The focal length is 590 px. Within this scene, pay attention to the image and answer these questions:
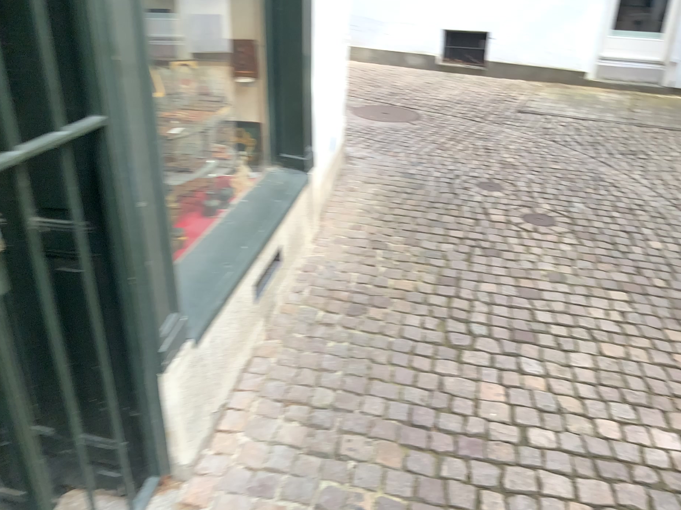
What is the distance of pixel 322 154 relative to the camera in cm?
411

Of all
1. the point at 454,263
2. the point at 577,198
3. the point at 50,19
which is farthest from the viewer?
the point at 577,198

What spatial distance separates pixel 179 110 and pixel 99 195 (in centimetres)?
133

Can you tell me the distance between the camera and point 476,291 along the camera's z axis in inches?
113

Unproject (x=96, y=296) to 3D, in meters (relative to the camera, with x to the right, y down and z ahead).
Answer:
(-0.63, 0.11, 1.51)

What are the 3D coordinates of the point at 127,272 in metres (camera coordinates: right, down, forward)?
(-0.52, 0.04, 1.41)

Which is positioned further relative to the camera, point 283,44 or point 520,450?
point 283,44

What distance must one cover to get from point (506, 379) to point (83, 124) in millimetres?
1753

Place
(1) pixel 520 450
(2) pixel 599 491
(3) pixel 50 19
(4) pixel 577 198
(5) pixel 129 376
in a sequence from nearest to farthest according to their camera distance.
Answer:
(3) pixel 50 19 < (5) pixel 129 376 < (2) pixel 599 491 < (1) pixel 520 450 < (4) pixel 577 198

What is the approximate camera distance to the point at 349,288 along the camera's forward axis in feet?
9.27

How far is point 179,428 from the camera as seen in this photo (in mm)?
1695

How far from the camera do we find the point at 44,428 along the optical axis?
1.76m

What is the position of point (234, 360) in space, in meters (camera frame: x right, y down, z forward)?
(-0.39, 0.38, 2.13)

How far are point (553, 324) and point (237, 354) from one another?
1423 mm

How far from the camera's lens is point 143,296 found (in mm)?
1446

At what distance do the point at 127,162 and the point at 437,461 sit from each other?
129cm

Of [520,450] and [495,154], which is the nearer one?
[520,450]

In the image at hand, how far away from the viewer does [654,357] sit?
2.46 meters

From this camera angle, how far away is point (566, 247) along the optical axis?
11.1ft

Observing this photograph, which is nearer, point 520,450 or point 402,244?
point 520,450

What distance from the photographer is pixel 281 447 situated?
1.87 metres

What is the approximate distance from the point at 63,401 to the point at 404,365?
1.22m

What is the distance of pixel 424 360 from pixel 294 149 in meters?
1.32
